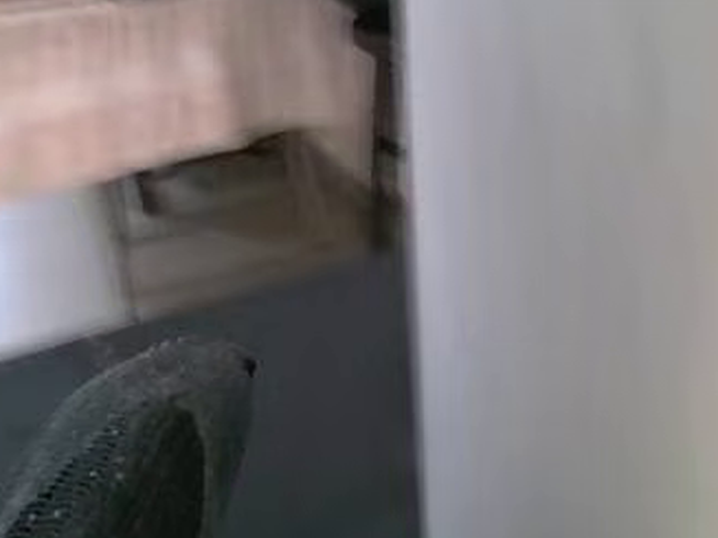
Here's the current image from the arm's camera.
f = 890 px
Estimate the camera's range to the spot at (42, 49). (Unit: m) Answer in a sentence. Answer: It's roughly 1.076 m from the lens.
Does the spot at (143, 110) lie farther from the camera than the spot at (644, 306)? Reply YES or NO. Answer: YES.
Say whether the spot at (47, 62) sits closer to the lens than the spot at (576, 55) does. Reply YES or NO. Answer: NO.
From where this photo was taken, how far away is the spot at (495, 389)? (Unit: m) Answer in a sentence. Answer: The camera is 0.067 m from the spot at (495, 389).
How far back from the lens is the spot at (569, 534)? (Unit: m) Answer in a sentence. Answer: I'd say 0.067 m.
